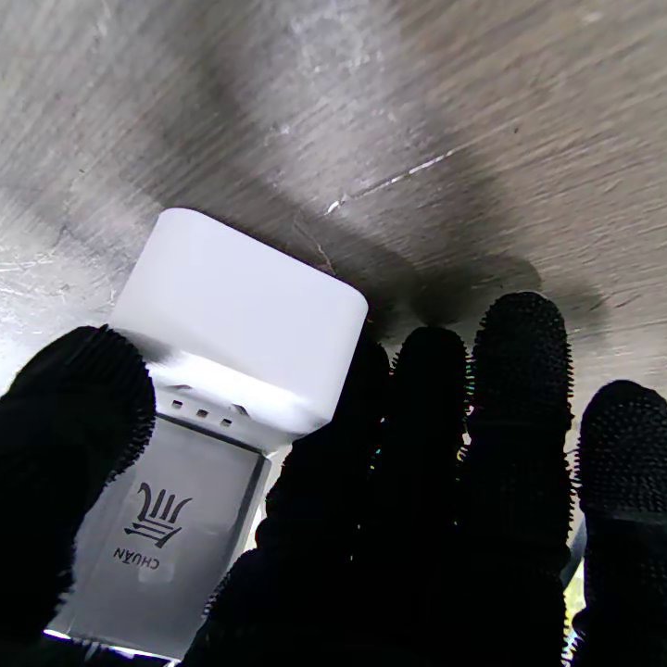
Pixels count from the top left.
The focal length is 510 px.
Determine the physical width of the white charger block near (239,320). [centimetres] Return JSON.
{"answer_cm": 4.1}
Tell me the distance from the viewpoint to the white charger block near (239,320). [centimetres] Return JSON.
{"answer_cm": 8.9}
